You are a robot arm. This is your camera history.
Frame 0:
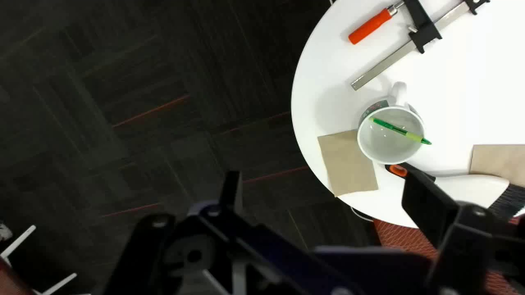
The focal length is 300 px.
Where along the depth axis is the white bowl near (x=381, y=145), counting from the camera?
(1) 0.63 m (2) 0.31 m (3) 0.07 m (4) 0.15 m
1
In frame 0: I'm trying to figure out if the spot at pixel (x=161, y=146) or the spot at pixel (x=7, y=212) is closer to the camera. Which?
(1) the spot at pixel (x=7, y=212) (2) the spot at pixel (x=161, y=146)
2
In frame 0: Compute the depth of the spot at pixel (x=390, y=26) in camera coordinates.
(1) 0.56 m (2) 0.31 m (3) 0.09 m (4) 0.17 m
1
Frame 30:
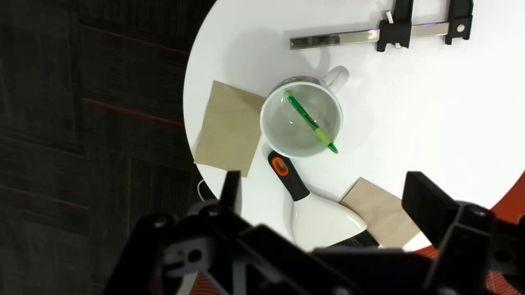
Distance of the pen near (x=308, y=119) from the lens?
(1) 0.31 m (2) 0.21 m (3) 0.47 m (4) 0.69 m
3
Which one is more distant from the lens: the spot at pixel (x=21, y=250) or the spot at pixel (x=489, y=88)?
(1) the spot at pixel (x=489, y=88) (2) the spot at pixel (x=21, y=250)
2
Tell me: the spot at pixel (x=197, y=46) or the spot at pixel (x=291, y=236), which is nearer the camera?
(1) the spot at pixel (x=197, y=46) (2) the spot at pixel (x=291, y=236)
1
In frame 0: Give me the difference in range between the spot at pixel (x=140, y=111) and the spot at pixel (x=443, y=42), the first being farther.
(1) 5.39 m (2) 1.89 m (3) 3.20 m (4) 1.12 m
4
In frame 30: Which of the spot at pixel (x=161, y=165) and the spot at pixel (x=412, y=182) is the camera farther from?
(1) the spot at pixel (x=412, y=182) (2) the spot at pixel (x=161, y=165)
2
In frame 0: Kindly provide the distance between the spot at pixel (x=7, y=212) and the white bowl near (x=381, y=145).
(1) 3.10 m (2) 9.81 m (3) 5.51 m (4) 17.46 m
1
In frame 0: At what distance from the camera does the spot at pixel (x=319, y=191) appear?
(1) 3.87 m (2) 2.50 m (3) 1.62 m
3
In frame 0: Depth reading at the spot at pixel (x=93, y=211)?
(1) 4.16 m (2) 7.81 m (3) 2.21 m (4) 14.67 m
3
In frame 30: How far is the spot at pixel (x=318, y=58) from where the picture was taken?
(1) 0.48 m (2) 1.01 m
1
